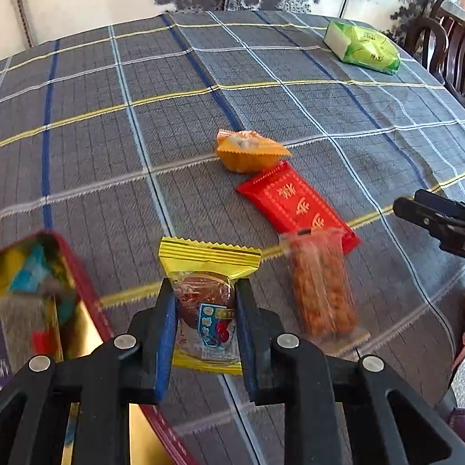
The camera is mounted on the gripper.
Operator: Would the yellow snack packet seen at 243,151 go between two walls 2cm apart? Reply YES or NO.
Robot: NO.
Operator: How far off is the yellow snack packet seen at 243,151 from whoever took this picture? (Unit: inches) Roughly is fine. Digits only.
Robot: 9
